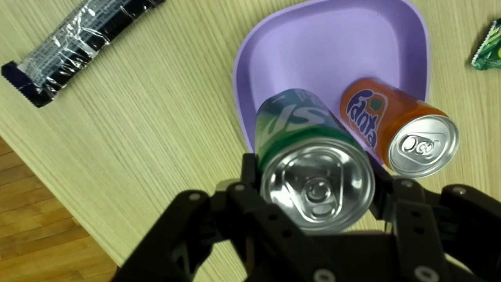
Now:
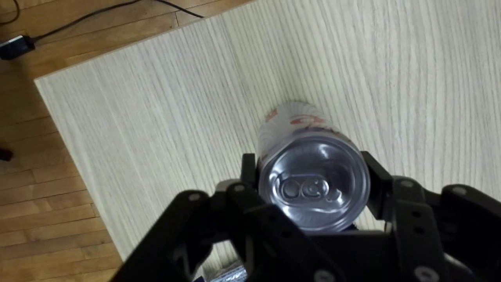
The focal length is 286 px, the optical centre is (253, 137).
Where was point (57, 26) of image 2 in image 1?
out of view
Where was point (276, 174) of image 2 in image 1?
moved
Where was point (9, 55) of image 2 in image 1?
out of view
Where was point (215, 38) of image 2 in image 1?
out of view
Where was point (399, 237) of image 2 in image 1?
on the gripper
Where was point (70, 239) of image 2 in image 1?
[15, 170]
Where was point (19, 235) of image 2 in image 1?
out of view
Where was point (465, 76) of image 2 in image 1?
out of view
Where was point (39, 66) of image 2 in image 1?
out of view
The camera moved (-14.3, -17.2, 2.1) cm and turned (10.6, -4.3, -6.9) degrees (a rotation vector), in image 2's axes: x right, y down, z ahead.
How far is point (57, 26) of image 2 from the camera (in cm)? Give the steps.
Match in image 1: out of view, so can't triangulate
Depth by eye: about 93.1 cm
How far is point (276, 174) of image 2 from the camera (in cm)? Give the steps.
Match in image 1: it moved, so can't triangulate
Depth by eye: about 14.3 cm
